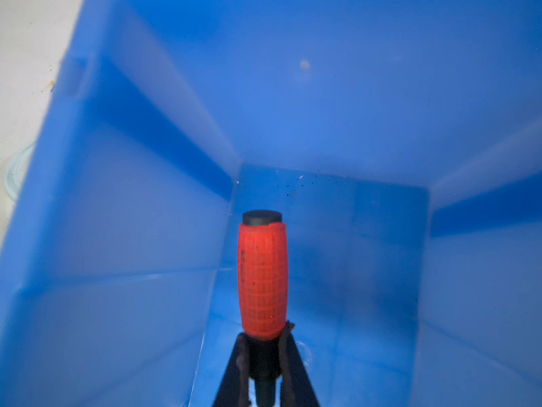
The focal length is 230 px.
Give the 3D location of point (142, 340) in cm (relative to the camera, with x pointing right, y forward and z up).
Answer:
(-6.1, 10.5, -6.1)

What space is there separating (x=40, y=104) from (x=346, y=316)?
33.4cm

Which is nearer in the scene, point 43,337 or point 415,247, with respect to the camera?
point 43,337

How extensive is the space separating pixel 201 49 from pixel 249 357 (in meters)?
0.104

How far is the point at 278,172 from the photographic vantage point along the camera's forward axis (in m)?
0.165

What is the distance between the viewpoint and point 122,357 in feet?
0.310

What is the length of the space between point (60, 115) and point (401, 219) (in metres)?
0.167

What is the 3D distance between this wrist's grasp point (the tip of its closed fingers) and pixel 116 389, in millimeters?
67

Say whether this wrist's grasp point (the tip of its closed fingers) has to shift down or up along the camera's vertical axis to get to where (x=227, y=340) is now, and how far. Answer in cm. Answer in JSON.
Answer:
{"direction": "down", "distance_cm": 3.3}

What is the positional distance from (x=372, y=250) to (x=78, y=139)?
15.2 centimetres

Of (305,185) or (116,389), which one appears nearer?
(116,389)

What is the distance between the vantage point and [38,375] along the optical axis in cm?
6.5

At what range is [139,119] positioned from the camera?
8.4 cm

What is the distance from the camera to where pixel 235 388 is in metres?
0.061

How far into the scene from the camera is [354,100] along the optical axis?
0.086m

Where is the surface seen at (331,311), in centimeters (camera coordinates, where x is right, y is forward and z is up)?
(3.8, 14.4, -6.5)

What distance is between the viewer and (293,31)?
69 mm

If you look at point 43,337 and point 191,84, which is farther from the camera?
point 191,84

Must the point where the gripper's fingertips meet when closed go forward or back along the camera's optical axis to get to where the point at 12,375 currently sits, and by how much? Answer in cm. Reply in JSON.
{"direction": "back", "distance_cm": 3.3}

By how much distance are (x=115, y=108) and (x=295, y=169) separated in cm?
11.0

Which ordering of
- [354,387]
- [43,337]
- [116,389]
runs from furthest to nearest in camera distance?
1. [354,387]
2. [116,389]
3. [43,337]

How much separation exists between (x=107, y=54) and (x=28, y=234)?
0.055 meters

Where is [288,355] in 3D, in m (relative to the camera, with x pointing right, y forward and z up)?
(0.006, 0.074, -0.047)

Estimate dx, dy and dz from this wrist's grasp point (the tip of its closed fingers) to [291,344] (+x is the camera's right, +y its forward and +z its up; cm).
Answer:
(1.1, -1.1, 0.7)

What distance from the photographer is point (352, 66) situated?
7.5 centimetres

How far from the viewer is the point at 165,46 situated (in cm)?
8.5

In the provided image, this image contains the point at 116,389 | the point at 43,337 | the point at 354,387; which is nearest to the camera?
the point at 43,337
